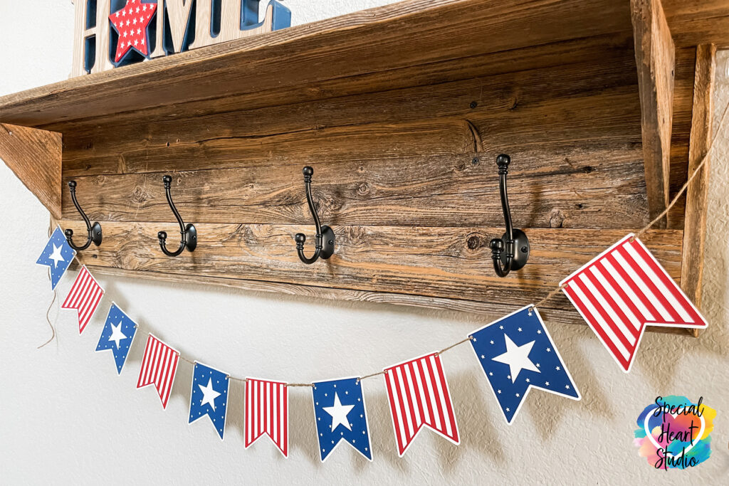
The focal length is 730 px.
Prompt: Before I go further, how long is the black coat hook at [512, 237]? [mm] No need to be exact.
Response: It comes to about 138mm.

Prompt: In the real world, how wide is the large striped pennant at [628, 298]? [mm] No need to be exact.
Response: Probably around 111mm.

Prompt: With the gripper opened to 50mm, will the black coat hook at [512, 237] fit between the fingers? (Y/N)
Response: Y

Prompt: Kindly provide the distance between the large striped pennant at [628, 298] and the black coat hook at [512, 237]. [mm] No need to be exact.
Response: That's roughly 146mm.

